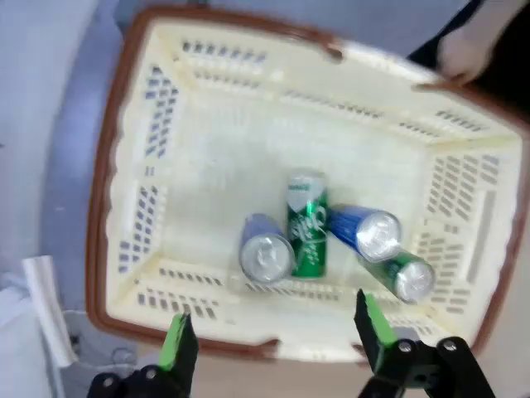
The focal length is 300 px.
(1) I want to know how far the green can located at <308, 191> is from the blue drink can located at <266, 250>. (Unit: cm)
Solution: 11.3 centimeters
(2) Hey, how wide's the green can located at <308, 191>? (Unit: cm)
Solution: 4.5 centimeters
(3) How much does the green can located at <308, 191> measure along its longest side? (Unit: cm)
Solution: 14.3 centimeters
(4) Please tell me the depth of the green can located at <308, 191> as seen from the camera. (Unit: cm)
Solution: 35.4 centimeters
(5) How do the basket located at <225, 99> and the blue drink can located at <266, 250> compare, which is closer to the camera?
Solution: the blue drink can
